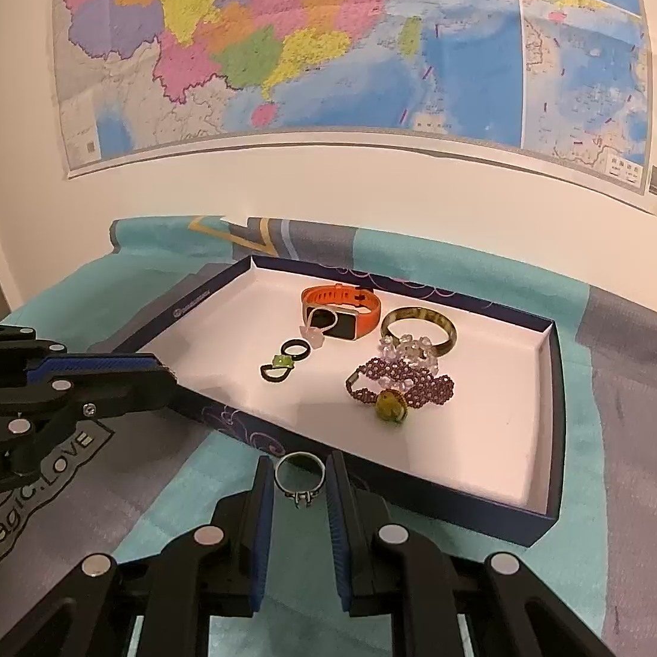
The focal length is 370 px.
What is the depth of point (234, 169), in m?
0.408
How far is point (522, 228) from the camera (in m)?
0.290
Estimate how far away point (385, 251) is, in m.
0.361
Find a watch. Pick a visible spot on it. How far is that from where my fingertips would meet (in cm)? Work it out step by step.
Where the fingertips would meet: at (300, 477), depth ≈ 12.9 cm
Watch: at (343, 313), depth ≈ 27.5 cm
Ahead = object depth − fingertip depth = 27.5 − 12.9 = 14.6 cm
Right of the fingertips ≈ 3.4 cm
Down from the fingertips ≈ -8.5 cm
Total distance = √(ahead² + right² + down²) = √(14.6² + 3.4² + (-8.5)²) = 17.2 cm
